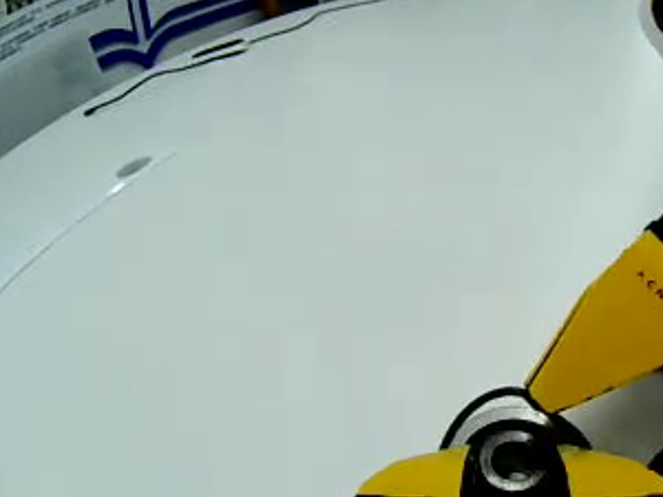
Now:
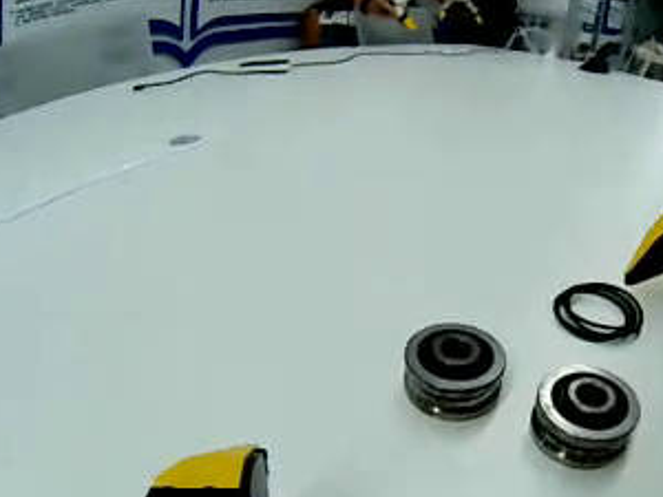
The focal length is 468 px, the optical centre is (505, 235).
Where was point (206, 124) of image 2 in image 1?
[165, 137]
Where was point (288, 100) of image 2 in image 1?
[245, 86]
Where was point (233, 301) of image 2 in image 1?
[204, 403]
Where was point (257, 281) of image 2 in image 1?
[228, 364]
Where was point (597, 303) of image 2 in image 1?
hidden
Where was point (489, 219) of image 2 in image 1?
[501, 202]
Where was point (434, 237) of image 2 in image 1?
[437, 245]
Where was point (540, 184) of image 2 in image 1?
[552, 137]
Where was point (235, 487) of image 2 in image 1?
on the gripper
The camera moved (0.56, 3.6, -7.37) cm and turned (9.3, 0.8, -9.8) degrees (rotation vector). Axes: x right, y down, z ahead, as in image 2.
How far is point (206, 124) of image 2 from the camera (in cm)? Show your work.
Match in image 1: (165, 137)
Lens distortion: too large to triangulate
Depth ≈ 47.8 cm
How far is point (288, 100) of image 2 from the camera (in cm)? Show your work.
Match in image 1: (245, 86)
Lens distortion: too large to triangulate
Depth ≈ 61.5 cm
